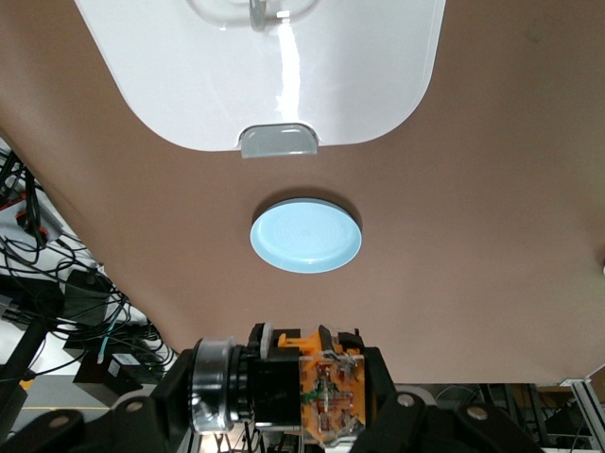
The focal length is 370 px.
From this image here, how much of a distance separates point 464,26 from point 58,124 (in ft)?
1.674

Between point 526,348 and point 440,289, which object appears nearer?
point 440,289

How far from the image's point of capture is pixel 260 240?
64.3 centimetres

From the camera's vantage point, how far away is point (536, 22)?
1.209 ft

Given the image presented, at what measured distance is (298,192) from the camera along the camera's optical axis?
0.562m

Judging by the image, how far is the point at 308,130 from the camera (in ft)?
0.985

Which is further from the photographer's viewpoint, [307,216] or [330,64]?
[307,216]

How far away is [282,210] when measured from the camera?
0.585 metres

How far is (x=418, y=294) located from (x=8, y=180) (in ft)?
2.517

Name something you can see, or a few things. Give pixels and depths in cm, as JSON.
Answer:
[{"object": "box", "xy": [284, 75], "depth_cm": 26.7}]

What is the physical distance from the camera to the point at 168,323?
92.0cm

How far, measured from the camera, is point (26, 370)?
0.819m

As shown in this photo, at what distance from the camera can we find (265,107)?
0.286 meters

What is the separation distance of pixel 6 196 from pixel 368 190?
0.584 metres

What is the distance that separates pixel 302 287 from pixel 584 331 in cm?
69.1

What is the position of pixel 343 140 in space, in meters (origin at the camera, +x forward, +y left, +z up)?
(0.308, -0.033, 0.074)

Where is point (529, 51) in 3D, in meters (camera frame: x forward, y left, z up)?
(0.390, -0.243, 0.191)

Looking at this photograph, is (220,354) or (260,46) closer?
(220,354)
